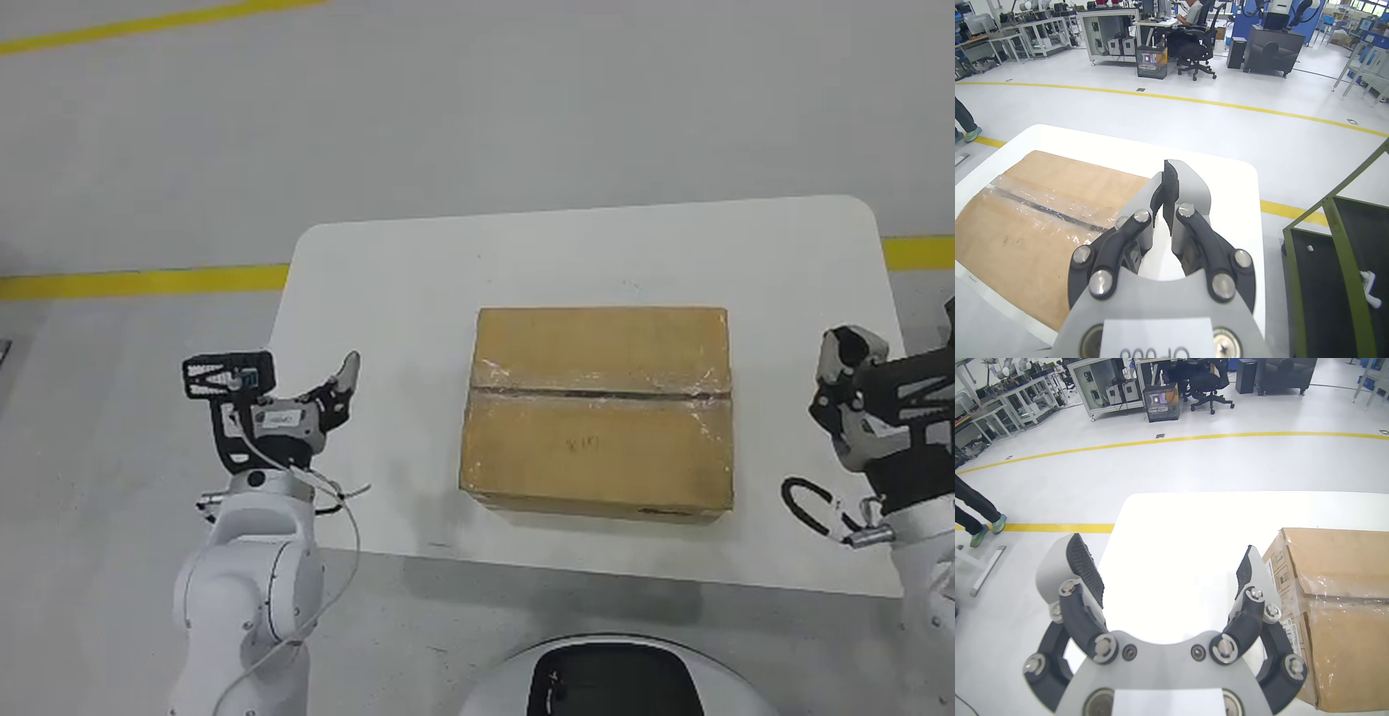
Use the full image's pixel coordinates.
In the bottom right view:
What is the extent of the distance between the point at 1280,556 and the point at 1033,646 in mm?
1348

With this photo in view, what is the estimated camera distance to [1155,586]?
0.41 meters

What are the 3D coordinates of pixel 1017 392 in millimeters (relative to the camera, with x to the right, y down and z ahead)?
(-2928, -2876, 2788)

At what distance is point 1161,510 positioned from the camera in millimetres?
559

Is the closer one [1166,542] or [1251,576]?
[1251,576]

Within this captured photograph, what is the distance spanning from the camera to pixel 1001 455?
272.6 cm

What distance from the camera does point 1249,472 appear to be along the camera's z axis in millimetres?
1495

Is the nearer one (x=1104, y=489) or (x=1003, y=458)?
(x=1104, y=489)

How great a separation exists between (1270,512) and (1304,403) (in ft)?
10.40

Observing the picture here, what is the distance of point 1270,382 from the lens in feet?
7.61

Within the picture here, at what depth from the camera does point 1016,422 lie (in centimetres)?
322.0

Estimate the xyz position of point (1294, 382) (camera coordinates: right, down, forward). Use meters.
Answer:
(2.038, -2.469, 2.258)

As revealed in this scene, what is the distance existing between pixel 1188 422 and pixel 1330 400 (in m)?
2.38

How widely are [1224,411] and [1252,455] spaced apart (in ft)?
3.90

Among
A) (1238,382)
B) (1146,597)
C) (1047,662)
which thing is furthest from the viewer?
(1238,382)

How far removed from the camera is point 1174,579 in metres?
0.42

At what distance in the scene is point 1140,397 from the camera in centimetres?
251.7
